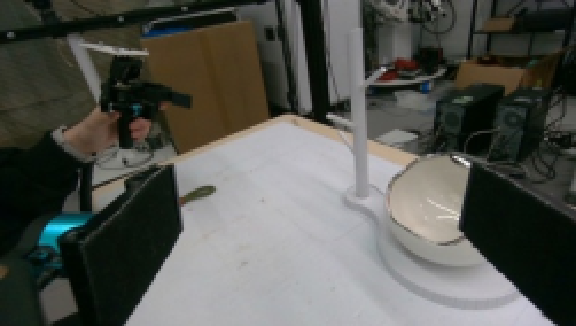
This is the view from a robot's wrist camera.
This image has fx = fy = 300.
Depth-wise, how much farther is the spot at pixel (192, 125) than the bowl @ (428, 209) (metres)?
1.69 metres
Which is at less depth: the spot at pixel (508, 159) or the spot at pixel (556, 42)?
The spot at pixel (508, 159)
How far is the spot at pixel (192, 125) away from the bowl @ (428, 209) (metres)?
1.91 metres
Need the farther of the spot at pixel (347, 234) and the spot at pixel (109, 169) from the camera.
The spot at pixel (109, 169)
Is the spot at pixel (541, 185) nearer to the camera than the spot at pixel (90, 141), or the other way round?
The spot at pixel (90, 141)
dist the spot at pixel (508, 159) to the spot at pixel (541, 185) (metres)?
0.24 metres
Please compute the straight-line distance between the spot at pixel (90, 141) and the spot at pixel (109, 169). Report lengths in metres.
2.00 metres
